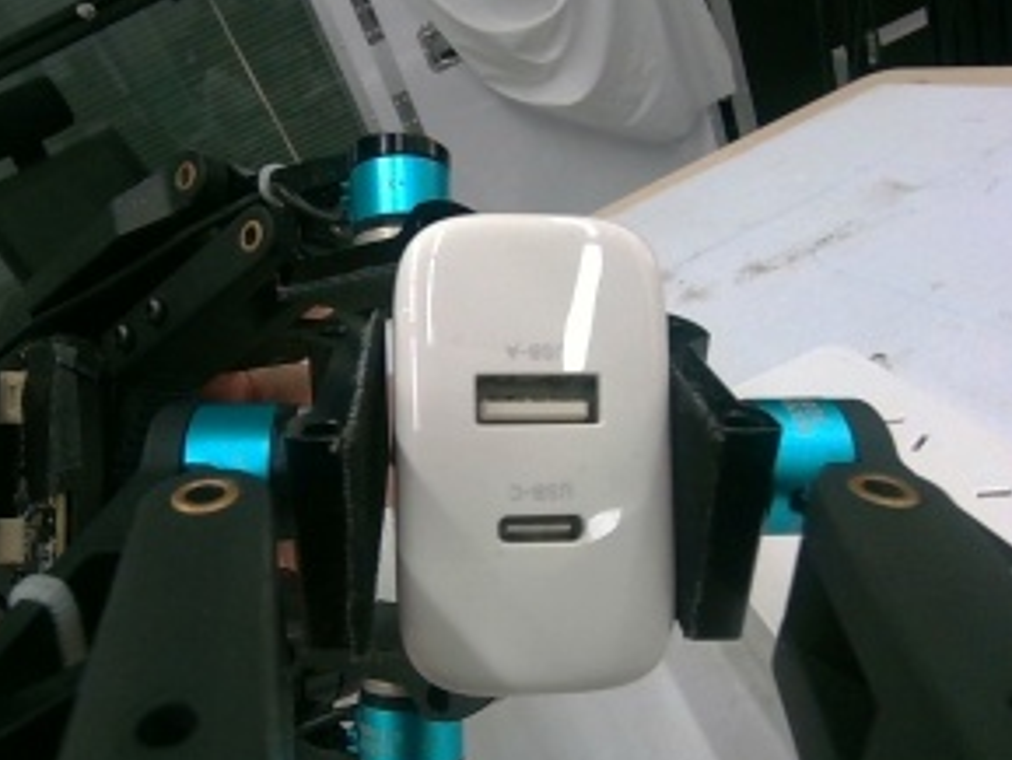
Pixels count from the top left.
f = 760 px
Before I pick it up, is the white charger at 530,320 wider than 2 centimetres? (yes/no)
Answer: yes
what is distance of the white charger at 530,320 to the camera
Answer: 92 millimetres
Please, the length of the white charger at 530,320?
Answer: 57 millimetres
